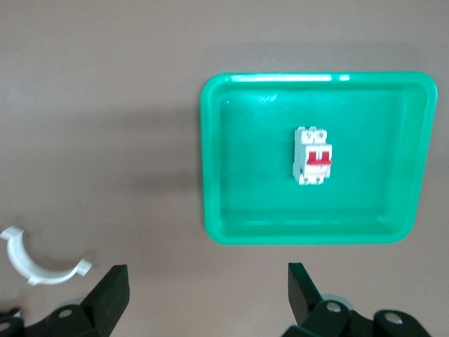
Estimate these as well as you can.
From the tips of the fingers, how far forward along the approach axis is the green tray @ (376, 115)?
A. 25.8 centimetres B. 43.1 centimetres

A

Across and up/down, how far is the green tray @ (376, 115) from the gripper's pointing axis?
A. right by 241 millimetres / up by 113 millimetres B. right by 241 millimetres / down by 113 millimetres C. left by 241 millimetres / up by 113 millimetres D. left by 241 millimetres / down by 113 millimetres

A

